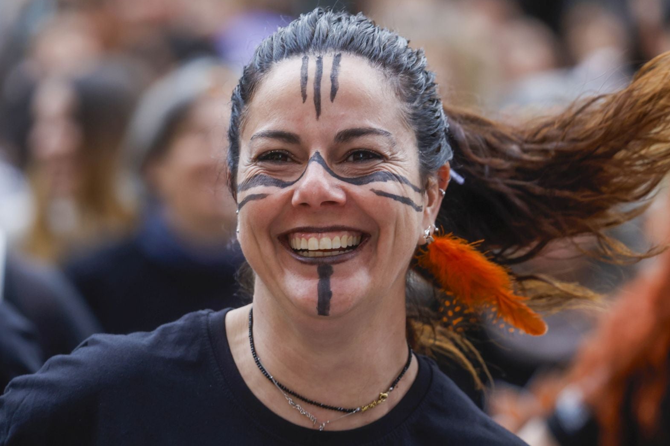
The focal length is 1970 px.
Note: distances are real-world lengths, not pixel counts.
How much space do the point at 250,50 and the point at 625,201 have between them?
3.73ft

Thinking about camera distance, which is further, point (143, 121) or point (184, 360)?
point (143, 121)

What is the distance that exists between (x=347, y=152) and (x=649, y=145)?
3.78 ft

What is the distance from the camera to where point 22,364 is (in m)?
5.36

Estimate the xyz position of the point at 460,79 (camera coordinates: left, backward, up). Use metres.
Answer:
(-0.58, -9.17, 0.67)

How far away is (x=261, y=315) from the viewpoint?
4.59 meters

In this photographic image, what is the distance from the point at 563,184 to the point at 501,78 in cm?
606

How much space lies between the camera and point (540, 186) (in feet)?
17.7

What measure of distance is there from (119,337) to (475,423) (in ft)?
2.80

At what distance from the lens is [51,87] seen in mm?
10744

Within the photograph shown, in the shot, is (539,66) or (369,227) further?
(539,66)

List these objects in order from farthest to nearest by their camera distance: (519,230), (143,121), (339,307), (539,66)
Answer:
(539,66) → (143,121) → (519,230) → (339,307)

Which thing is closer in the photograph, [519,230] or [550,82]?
[519,230]

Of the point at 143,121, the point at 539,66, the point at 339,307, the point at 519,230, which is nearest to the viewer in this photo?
the point at 339,307

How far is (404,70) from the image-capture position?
4.60 m

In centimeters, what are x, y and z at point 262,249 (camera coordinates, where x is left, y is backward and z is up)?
(16, -438, -6)

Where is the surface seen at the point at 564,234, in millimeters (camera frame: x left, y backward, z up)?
(-626, -5378, -31)

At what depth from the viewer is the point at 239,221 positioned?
14.8 ft

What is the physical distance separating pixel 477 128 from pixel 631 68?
6.72 meters

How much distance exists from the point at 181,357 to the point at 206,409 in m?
0.19

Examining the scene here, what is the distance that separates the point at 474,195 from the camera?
5324mm

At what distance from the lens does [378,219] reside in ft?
14.3

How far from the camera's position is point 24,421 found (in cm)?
418
